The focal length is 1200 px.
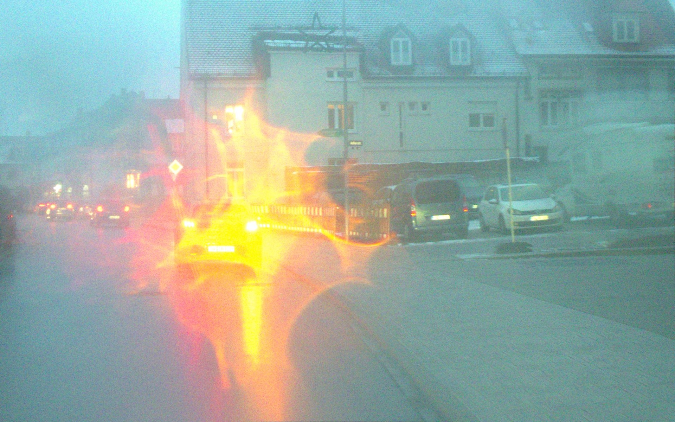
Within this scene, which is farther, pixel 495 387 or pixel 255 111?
pixel 255 111

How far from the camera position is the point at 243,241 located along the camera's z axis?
2336 centimetres

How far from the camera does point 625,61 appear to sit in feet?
197

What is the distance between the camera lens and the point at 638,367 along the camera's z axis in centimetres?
991

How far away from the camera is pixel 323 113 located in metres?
55.7

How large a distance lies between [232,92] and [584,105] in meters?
17.7

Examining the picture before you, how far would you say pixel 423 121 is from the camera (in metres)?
56.8

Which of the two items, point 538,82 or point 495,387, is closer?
point 495,387

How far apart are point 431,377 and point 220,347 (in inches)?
535

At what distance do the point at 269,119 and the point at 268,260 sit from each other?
32.7 m

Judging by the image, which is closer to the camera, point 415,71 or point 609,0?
point 415,71

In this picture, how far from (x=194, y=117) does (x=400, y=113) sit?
1350 cm

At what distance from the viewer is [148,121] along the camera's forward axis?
212 ft

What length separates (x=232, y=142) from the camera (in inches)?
2184

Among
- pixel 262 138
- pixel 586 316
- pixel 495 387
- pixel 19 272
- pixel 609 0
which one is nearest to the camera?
pixel 495 387

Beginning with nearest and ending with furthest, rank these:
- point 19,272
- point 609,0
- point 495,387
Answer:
1. point 495,387
2. point 19,272
3. point 609,0

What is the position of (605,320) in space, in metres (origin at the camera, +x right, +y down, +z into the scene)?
(2.98, 1.25, 13.28)

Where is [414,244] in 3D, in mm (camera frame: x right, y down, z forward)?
(2140, 1006, 32400)

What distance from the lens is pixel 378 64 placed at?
56.9m

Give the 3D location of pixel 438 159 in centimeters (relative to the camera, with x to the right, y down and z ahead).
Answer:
(487, -222, 5702)

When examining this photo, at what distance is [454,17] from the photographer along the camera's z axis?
59.9 m

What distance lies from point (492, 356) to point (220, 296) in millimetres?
12849

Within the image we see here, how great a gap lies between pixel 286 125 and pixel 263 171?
2.40 meters
